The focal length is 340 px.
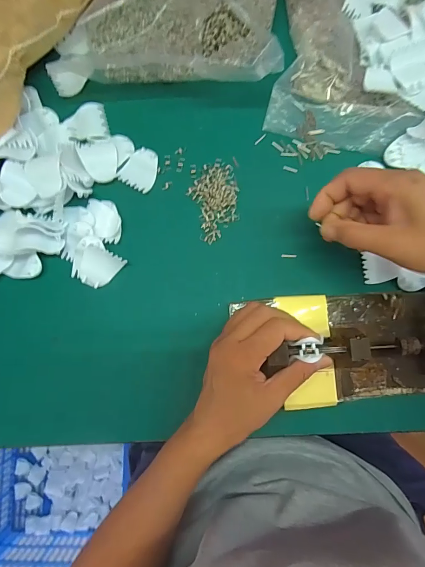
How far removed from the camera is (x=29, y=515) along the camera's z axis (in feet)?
3.122

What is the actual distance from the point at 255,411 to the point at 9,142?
0.340 meters

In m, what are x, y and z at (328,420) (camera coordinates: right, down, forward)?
(0.139, 0.164, 0.403)

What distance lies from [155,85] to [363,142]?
23.9 centimetres

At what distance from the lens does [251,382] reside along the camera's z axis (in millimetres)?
270

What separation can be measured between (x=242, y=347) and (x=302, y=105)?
0.902ft

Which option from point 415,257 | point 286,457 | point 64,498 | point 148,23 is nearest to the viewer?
point 415,257

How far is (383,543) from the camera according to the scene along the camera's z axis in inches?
10.16

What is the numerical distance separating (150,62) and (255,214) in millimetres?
203

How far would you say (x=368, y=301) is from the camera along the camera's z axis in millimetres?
337

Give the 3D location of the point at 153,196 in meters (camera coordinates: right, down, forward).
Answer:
(-0.063, -0.093, 0.359)

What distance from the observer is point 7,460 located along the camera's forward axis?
0.949 m

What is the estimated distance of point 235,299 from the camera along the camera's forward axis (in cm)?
35.0

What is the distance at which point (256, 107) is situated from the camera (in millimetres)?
369

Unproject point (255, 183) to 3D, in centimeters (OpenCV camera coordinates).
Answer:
(4.7, -10.7, 36.1)

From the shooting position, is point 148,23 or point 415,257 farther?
point 148,23

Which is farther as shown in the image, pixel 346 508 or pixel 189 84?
pixel 189 84

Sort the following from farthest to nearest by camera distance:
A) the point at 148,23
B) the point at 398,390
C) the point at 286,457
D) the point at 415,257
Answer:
the point at 286,457 → the point at 148,23 → the point at 398,390 → the point at 415,257

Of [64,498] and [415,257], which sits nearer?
[415,257]

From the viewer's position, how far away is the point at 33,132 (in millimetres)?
352

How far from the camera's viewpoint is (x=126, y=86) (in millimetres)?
380

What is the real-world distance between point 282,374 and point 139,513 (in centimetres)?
17.0

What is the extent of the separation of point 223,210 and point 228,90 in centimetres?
13.9
